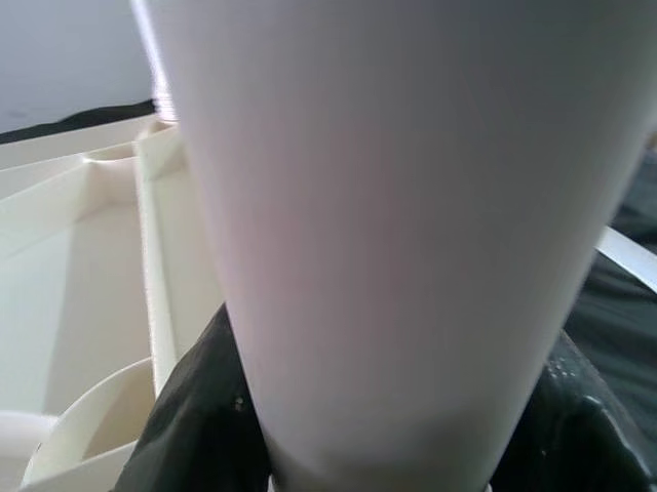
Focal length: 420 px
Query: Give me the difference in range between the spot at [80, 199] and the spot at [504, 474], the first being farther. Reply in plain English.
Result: The difference in camera distance, the spot at [80, 199] minus the spot at [504, 474], is 0.206 metres.
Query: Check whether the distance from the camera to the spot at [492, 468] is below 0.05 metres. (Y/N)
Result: N
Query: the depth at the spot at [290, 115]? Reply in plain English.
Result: The camera's distance to the spot at [290, 115] comes out to 0.043 metres.
